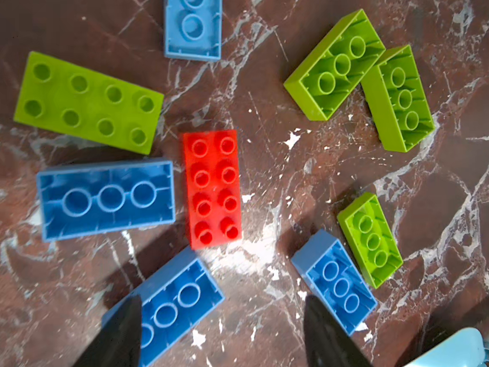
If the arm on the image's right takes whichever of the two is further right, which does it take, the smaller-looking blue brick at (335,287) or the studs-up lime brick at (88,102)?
The smaller-looking blue brick.
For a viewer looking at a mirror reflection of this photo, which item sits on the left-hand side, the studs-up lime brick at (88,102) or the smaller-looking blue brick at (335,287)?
The smaller-looking blue brick.
